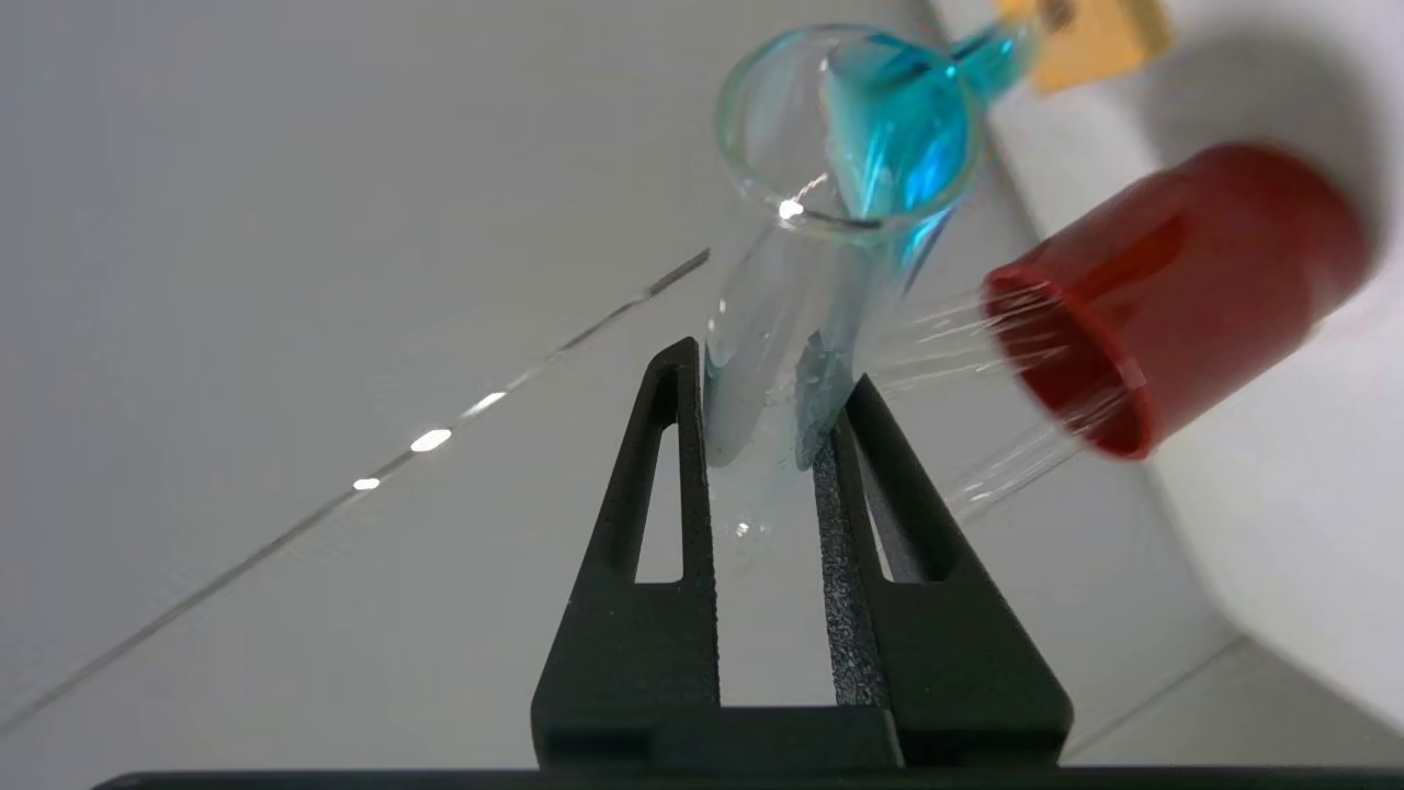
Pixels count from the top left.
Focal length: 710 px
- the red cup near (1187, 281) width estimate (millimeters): 74
